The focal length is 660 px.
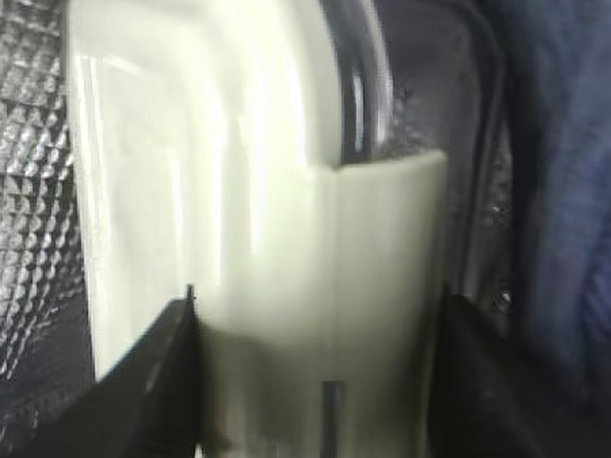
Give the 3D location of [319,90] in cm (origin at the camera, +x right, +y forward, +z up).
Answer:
(0.2, 8.6, 1.8)

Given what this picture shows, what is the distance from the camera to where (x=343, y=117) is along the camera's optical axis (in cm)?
8.8

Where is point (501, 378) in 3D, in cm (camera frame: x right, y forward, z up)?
(2.6, 8.9, -2.0)

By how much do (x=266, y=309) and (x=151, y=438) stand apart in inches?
0.92

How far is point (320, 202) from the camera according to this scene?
3.48 inches

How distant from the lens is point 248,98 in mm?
89

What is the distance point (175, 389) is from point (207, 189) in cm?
2.8

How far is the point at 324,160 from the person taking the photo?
0.284 feet

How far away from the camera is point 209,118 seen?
0.302 ft

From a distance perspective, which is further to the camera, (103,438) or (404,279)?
(404,279)

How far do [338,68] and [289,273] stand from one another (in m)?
0.029

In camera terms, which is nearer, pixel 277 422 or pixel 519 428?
pixel 519 428

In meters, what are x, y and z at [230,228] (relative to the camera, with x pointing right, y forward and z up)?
(-0.011, 0.094, 0.000)

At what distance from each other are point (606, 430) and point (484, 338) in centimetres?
2.4

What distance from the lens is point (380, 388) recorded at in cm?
10.2

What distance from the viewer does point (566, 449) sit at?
0.074m

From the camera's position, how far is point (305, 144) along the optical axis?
8.6 cm

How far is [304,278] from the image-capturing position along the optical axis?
94 millimetres

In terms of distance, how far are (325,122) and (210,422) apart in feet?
0.178
